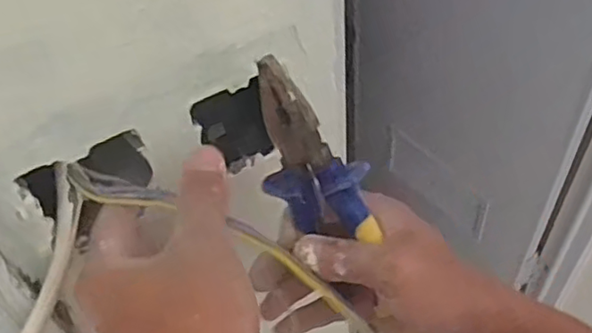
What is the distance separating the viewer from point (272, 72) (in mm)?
306

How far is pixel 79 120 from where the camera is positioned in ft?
1.003

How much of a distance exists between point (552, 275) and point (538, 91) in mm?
442

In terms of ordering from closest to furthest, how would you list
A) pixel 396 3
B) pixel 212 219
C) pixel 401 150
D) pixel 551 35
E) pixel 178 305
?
pixel 178 305 < pixel 212 219 < pixel 551 35 < pixel 396 3 < pixel 401 150

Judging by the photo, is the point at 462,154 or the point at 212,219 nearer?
the point at 212,219

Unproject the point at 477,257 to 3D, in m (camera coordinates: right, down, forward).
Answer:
(0.458, 0.229, 1.441)

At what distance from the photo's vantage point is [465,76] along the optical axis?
4.084 ft

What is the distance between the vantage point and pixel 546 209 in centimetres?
120.9

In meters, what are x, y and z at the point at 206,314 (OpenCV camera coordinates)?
(-0.038, 0.066, 0.265)

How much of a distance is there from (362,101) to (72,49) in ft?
4.144

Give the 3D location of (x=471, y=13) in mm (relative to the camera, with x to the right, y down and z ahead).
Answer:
(346, -294, 1165)

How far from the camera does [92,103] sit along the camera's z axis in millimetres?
304

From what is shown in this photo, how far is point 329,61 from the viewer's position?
1.207 ft

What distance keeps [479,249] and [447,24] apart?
543mm

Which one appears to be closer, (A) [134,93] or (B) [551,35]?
(A) [134,93]

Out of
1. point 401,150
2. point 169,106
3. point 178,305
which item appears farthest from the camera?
point 401,150

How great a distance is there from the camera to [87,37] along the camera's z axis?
287 millimetres

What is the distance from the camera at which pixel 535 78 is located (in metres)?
1.097

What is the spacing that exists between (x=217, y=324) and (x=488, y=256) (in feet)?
4.109

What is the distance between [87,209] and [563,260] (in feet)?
3.716

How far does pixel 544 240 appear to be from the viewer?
1262mm

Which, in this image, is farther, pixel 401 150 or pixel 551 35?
pixel 401 150

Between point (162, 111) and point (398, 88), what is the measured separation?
1133mm
